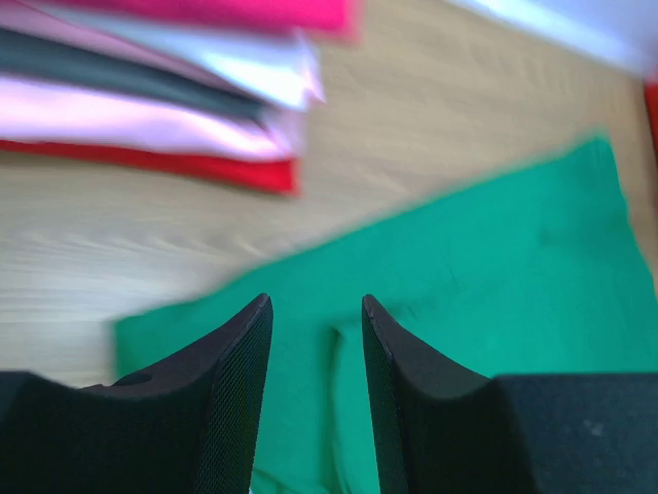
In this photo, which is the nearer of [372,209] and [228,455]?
[228,455]

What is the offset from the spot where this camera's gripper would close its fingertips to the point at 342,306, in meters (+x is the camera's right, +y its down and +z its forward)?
(0.016, 0.026, 0.181)

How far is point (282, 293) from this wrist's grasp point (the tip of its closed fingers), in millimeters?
168

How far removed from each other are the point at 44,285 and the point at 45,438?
26.7 cm

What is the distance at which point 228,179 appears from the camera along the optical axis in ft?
1.012

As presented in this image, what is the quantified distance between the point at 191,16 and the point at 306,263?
0.191m

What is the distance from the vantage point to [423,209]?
391 mm

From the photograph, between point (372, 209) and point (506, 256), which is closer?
point (372, 209)

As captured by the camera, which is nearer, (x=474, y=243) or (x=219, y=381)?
(x=219, y=381)

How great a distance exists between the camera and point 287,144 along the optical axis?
0.981 ft

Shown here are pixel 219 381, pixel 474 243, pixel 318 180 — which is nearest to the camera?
pixel 219 381

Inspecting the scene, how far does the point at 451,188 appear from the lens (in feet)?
1.355

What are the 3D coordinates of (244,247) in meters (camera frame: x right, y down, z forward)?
(-0.068, -0.003, 0.312)

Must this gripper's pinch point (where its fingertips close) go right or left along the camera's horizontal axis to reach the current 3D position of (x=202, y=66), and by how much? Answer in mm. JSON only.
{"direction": "left", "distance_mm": 64}

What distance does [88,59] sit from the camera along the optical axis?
21.4cm

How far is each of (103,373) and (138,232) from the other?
9.6 cm

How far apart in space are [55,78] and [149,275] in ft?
0.425

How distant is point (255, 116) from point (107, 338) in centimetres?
17.6

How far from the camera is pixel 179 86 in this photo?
0.237 meters

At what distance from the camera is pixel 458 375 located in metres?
0.075

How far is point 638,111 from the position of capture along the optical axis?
0.600 meters

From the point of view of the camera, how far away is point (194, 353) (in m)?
0.090

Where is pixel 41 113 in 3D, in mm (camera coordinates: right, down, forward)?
(-159, -76, 218)

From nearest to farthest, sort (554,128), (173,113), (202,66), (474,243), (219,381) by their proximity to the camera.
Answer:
1. (219,381)
2. (202,66)
3. (173,113)
4. (474,243)
5. (554,128)

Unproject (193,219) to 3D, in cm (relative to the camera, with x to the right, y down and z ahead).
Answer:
(-10.3, -2.4, 29.9)

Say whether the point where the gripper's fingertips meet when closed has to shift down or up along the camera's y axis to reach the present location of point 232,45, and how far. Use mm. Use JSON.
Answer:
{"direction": "up", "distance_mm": 129}

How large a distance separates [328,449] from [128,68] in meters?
0.288
